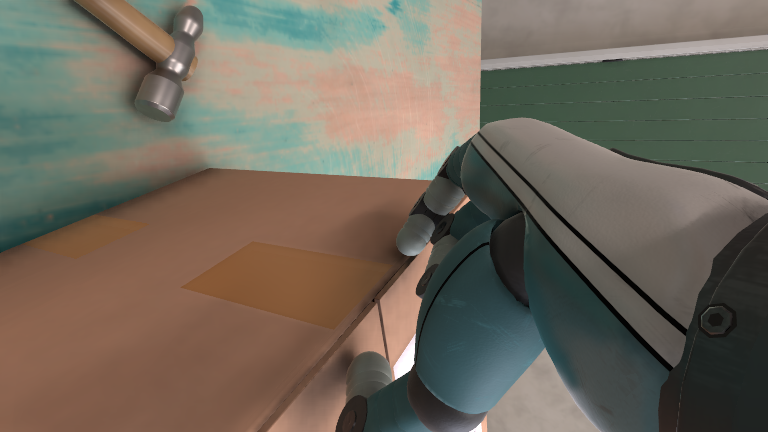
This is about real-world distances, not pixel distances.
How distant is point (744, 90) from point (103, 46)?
244.7 cm

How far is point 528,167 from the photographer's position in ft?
0.312

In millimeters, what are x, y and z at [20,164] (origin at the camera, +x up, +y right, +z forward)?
(34, -240, 278)

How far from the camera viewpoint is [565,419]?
111.08 inches

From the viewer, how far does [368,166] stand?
657mm

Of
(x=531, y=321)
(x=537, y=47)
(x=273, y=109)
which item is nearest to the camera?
(x=531, y=321)

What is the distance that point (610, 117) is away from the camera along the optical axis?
2167 mm

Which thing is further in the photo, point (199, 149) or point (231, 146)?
point (231, 146)

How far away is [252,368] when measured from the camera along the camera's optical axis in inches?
5.66

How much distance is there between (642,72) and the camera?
205.3cm

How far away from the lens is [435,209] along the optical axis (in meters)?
0.189

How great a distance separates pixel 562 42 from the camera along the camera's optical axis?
2.281 m

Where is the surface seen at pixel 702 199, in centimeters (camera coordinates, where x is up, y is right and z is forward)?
(0.2, 4.7, 6.2)

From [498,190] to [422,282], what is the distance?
6.8 centimetres

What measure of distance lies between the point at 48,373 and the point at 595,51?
245.4cm

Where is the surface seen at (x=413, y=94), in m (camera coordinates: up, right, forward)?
(0.222, 0.054, 0.770)

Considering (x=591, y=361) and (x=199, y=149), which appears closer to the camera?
(x=591, y=361)

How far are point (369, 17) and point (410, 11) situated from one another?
0.143 meters

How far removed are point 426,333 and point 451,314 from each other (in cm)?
1.1

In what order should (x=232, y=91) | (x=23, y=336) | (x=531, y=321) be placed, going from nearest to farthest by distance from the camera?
(x=531, y=321) → (x=23, y=336) → (x=232, y=91)

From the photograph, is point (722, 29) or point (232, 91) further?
point (722, 29)

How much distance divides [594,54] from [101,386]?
244.8cm

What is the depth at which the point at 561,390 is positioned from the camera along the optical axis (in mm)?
2784
